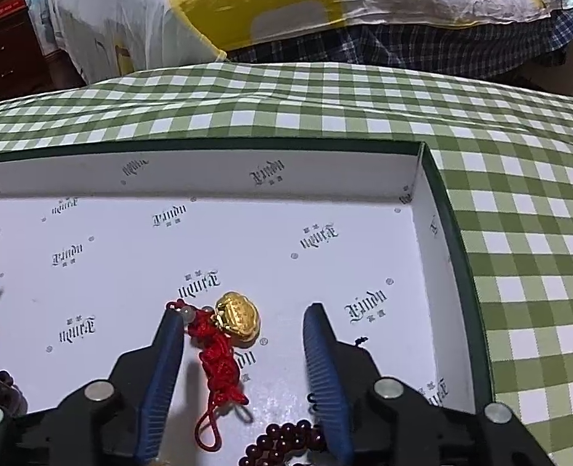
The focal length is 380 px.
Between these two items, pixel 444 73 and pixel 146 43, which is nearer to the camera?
pixel 146 43

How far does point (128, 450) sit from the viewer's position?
2.20 inches

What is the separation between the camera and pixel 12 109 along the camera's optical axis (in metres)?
0.305

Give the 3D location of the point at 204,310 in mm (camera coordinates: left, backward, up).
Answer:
(32, -145, -31)

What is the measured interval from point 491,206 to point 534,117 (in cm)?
19.3

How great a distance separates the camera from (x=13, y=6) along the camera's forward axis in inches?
50.34

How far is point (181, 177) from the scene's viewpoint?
193 mm

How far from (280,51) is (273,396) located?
0.402 metres

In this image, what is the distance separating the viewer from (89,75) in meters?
0.943

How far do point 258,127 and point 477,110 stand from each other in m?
0.214

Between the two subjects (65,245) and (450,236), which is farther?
(65,245)

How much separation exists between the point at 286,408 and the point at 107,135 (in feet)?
0.742

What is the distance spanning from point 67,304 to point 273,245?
0.102 metres

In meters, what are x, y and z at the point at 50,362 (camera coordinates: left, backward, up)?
(0.100, -0.133, -0.057)

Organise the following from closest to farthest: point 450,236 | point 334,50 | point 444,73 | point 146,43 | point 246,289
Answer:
1. point 450,236
2. point 246,289
3. point 146,43
4. point 334,50
5. point 444,73

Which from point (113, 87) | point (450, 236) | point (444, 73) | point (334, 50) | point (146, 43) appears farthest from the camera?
point (444, 73)

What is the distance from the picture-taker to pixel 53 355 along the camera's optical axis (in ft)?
0.443

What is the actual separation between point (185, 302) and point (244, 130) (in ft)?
0.394

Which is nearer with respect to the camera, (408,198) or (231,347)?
(231,347)

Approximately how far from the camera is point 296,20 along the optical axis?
1.317ft

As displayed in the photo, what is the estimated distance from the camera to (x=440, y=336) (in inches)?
5.25

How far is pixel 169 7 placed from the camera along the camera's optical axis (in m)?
0.324

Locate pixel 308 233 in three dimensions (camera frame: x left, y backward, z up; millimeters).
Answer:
(-11, -179, 0)
